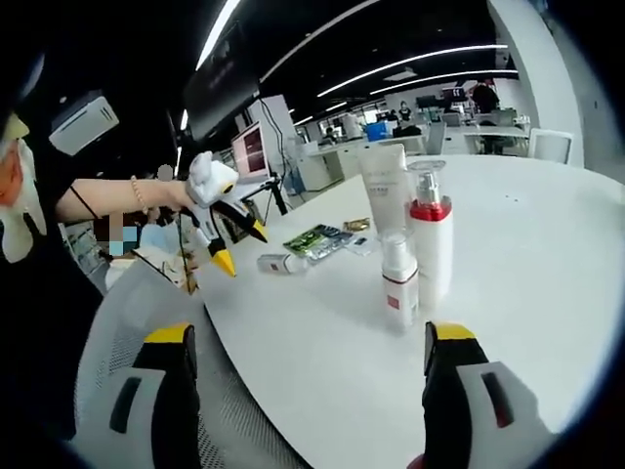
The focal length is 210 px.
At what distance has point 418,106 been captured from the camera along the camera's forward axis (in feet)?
13.645

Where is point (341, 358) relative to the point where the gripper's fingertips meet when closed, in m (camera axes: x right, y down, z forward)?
(0.024, 0.083, 0.073)

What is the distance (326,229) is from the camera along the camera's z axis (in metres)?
0.522

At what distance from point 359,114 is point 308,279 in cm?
576.0

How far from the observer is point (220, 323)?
315 mm

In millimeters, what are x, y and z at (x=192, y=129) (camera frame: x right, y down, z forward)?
(-632, -569, 878)

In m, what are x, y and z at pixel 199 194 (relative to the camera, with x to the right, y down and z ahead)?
(-0.180, -0.065, 0.298)

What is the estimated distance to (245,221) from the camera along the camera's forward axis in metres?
0.390

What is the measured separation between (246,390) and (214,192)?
292 millimetres

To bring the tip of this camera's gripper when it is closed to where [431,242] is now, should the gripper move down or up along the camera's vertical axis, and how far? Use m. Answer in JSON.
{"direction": "up", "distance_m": 0.048}

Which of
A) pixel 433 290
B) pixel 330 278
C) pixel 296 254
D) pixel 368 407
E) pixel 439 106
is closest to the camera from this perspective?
pixel 368 407

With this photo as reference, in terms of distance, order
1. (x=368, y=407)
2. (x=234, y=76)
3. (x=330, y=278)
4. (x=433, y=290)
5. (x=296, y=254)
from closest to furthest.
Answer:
(x=368, y=407) < (x=433, y=290) < (x=330, y=278) < (x=296, y=254) < (x=234, y=76)

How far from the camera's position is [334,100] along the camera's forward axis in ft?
15.441

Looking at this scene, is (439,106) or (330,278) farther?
(439,106)

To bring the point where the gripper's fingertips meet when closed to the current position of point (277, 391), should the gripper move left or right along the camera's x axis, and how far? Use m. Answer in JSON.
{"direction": "left", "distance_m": 0.047}

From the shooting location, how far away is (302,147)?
3.645 meters

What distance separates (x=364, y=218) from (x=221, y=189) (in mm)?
349

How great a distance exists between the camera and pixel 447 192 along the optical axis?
469mm

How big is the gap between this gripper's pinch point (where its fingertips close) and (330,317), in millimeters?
149

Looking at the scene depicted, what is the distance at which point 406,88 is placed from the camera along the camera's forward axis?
13.504ft

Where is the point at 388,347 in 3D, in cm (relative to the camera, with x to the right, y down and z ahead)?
(8.6, 12.4, 19.1)

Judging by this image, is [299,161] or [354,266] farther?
[299,161]

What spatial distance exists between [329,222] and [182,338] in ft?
1.649

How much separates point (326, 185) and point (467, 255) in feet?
12.629

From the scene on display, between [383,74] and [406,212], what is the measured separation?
6.042 metres

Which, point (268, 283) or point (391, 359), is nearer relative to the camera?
point (391, 359)

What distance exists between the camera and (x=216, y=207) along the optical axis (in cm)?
36.1
